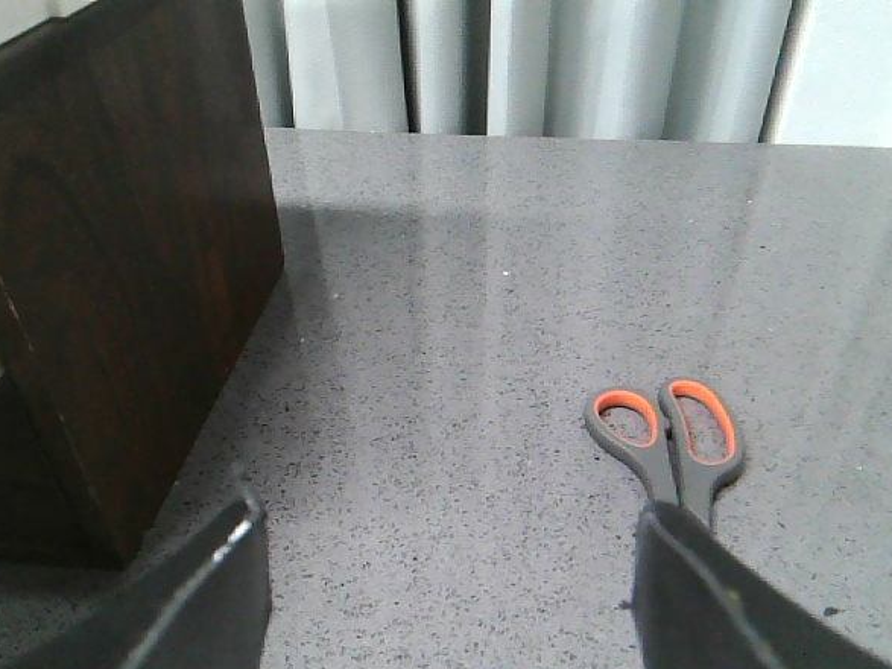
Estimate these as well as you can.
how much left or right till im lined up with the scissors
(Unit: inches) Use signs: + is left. -4
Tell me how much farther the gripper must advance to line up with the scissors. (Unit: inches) 9
